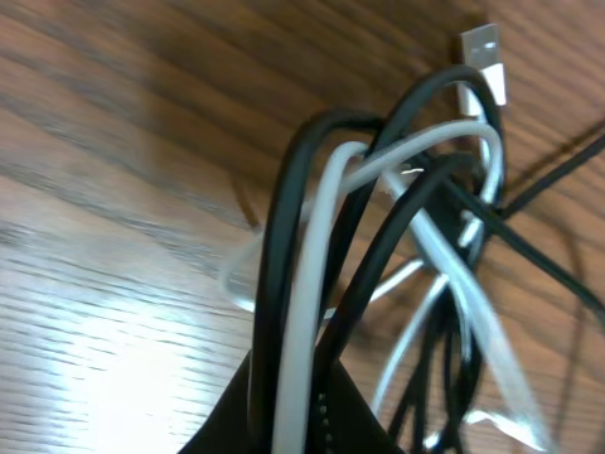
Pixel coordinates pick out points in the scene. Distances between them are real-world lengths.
| Euclidean point (125, 157)–point (582, 401) | 24 centimetres |
| camera-to-point (385, 81) distance | 13 centimetres |
| depth order point (125, 157) vs point (264, 404) - farther | point (125, 157) |
